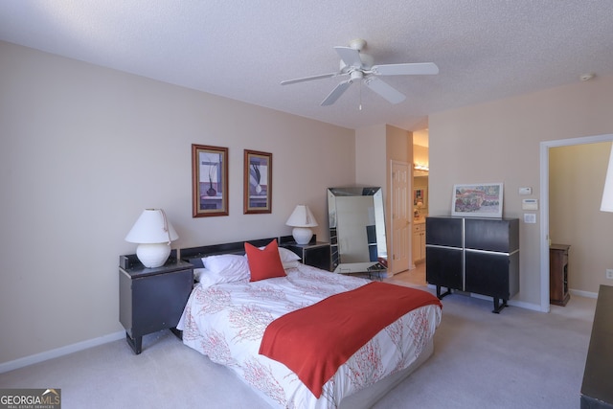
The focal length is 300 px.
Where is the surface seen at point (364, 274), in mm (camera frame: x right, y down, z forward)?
(1007, 1215, 5242)

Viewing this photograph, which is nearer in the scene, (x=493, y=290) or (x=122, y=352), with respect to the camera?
(x=122, y=352)

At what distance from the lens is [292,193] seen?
464cm

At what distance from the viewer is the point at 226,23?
7.48 feet

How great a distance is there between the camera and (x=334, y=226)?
16.6 feet

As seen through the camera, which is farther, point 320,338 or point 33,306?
point 33,306

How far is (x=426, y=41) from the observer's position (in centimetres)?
255

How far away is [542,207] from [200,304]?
416cm

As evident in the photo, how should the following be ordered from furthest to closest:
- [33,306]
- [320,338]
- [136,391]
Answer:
[33,306], [136,391], [320,338]

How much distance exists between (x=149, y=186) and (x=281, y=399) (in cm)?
253

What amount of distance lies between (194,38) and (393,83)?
2.14 m

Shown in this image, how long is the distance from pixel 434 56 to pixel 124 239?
354 centimetres

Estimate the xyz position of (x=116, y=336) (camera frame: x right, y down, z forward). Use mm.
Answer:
(-1938, 1348, 3076)

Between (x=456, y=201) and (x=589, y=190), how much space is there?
6.01 ft

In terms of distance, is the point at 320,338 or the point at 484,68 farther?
the point at 484,68

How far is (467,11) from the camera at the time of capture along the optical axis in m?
2.14

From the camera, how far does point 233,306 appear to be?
247cm

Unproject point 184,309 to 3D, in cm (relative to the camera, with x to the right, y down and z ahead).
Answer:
(-120, 103, 296)

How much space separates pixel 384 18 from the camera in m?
2.23

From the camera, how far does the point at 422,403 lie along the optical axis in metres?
2.10

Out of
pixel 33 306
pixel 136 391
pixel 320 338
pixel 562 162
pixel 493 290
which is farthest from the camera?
pixel 562 162

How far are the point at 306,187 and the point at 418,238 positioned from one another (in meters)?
2.99

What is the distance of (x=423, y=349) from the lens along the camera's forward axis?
256 cm
